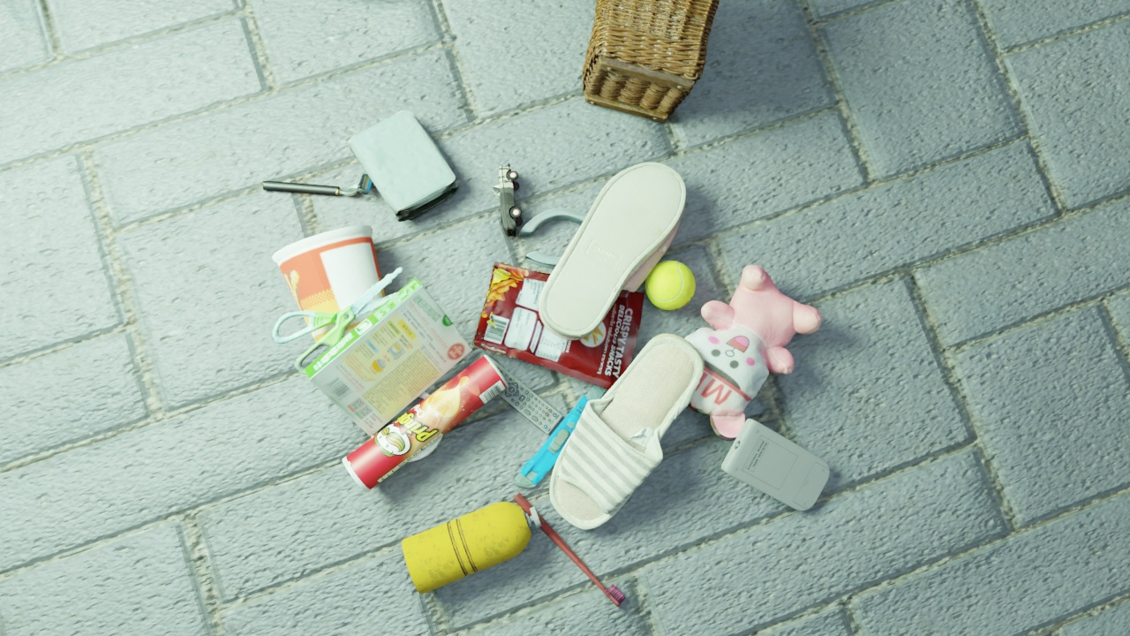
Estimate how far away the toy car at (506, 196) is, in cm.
107.2
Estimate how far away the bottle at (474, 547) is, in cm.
99.5
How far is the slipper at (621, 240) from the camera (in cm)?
103.9
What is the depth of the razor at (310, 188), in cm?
107.0
